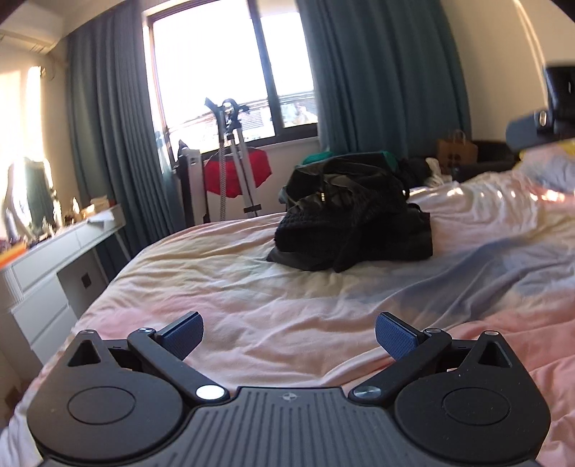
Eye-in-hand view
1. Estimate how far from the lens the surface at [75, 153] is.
158.3 centimetres
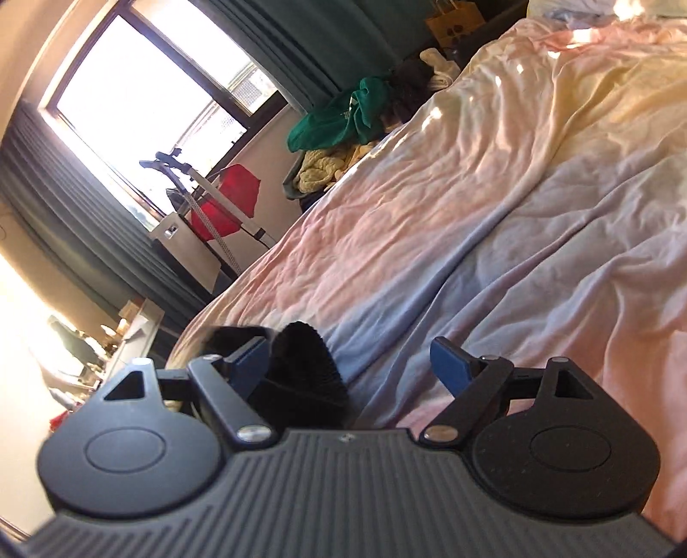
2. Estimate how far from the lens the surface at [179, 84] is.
151.1 centimetres
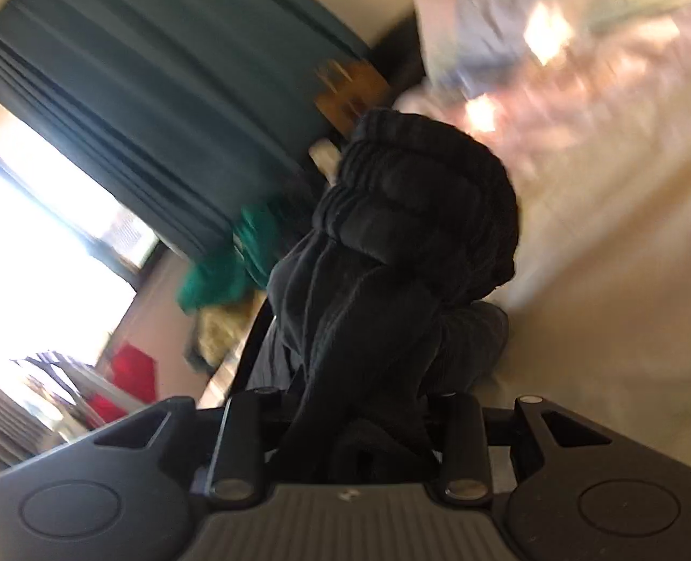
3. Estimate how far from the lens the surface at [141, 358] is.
135.3 centimetres
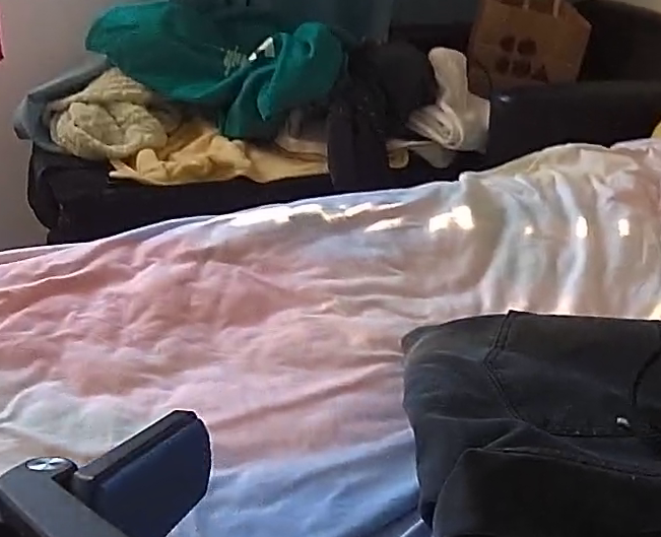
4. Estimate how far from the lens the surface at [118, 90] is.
168.7 centimetres
